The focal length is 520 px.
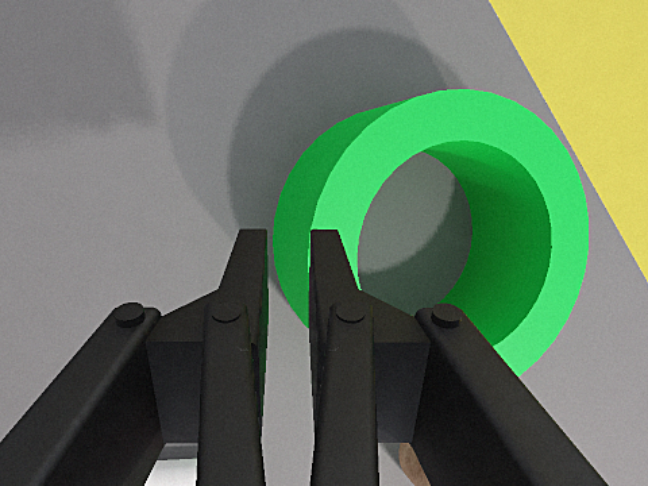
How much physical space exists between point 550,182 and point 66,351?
0.611ft

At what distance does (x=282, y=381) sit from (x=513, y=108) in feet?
0.450

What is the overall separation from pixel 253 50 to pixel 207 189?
56 millimetres

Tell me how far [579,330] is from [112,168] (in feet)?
0.756

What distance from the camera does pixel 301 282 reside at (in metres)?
0.173

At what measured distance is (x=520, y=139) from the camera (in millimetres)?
182

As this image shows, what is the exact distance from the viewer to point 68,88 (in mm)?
176

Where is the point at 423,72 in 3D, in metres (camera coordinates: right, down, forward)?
(0.041, -0.071, 0.219)

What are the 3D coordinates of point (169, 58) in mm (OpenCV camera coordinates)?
(-56, -67, 186)

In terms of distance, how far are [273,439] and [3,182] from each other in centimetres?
14.5

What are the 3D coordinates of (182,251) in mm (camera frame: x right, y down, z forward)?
(-54, 3, 196)

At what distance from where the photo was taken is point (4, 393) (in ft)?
0.597

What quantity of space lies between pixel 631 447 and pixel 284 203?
23.7 cm

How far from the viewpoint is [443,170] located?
22.9cm

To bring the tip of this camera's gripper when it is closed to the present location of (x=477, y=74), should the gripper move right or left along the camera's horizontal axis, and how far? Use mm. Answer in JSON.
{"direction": "right", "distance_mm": 74}

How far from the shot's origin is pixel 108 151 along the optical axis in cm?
18.3

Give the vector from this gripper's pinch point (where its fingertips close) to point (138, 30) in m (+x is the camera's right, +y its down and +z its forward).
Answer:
(-0.058, -0.083, 0.066)

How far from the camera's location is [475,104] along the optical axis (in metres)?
0.175

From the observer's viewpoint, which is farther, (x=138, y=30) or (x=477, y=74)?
(x=477, y=74)

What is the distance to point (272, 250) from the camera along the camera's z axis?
0.208m

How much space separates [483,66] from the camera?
22.8 centimetres
